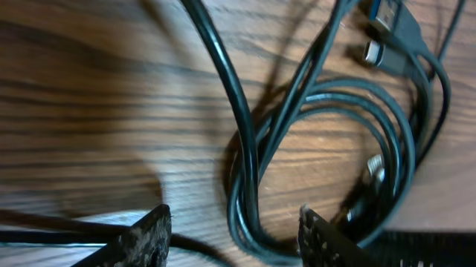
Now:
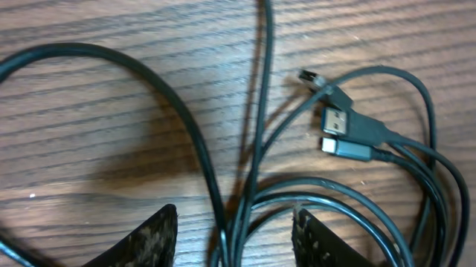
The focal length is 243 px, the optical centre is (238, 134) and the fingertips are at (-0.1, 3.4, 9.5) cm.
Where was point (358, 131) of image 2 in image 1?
[403, 31]
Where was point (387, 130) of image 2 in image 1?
[420, 39]
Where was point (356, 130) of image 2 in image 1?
[401, 30]
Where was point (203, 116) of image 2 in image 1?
out of view
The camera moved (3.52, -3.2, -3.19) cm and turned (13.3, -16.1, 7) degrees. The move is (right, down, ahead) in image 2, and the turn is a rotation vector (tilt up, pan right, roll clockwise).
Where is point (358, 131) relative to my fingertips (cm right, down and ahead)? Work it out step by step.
Match in image 1: (403, 31)
Lens distortion: small
With the camera's turn undone = (403, 31) rotated by (-13.3, 16.1, -7) degrees = (492, 49)
Disparity in x = 492 - 358 = 134 px
Pixels from centre = 492 - 238 = 254 px
Depth = (focal length × move right - pixels from centre × move ahead) / disparity = (243 × 3.52 - 254 × (-3.19)) / 134 = (855.36 - (-810.26)) / 134 = 1665.62 / 134 = 12.4 cm
Right of the camera = (x - centre x) × depth / focal length = (358 - 238) × 12.4 / 243 = 6.1 cm
Down from the camera = (y - centre y) × depth / focal length = (131 - 134) × 12.4 / 243 = -0.2 cm
From the fingertips = (right, down, depth) - fingertips = (6.1, -0.2, 12.4) - (-0.1, 3.4, 9.5) = (6.2, -3.6, 2.9) cm
Between the fingers? no
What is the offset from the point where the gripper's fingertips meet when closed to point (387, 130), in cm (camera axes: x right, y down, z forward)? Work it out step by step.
Match in image 1: (420, 39)
Lens distortion: small
With the camera's turn undone = (420, 39) rotated by (-13.3, 16.1, -7) degrees = (520, 52)
Disparity in x = 520 - 387 = 133 px
Pixels from centre = 520 - 238 = 282 px
Depth = (focal length × move right - pixels from centre × move ahead) / disparity = (243 × 3.52 - 282 × (-3.19)) / 133 = (855.36 - (-899.58)) / 133 = 1754.94 / 133 = 13.2 cm
Right of the camera = (x - centre x) × depth / focal length = (387 - 238) × 13.2 / 243 = 8.1 cm
Down from the camera = (y - centre y) × depth / focal length = (130 - 134) × 13.2 / 243 = -0.2 cm
From the fingertips = (right, down, depth) - fingertips = (8.1, -0.2, 13.2) - (-0.1, 3.4, 9.5) = (8.2, -3.6, 3.7) cm
Between the fingers? no
